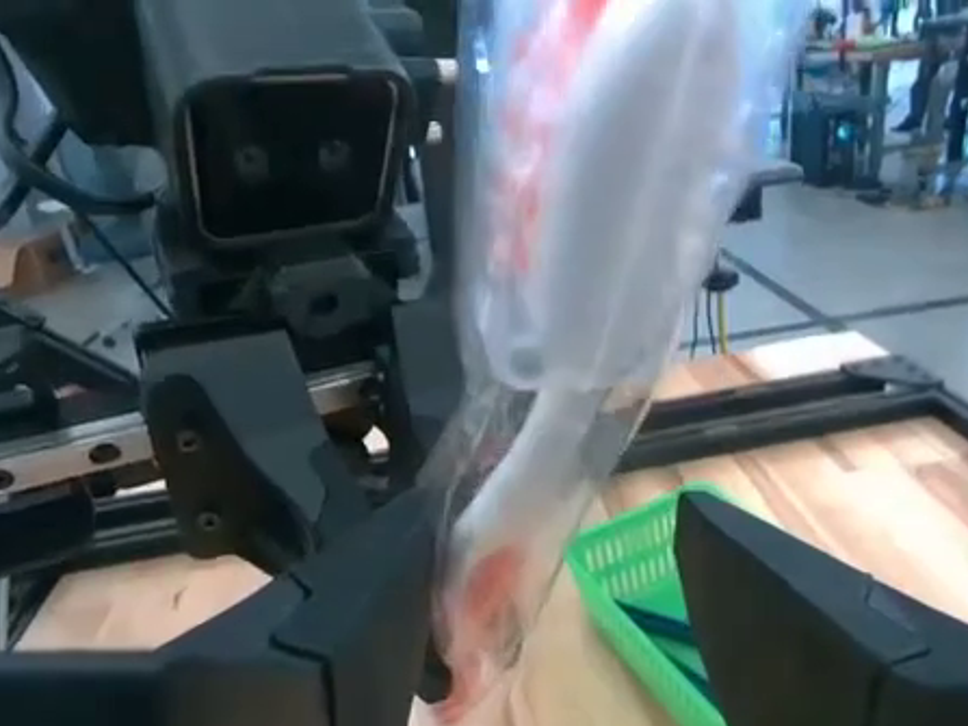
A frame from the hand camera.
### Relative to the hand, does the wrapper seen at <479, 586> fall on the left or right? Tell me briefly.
Left, as far as I can tell.

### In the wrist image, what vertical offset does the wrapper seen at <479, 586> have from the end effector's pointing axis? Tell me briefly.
Nudge it 0.4 in down.

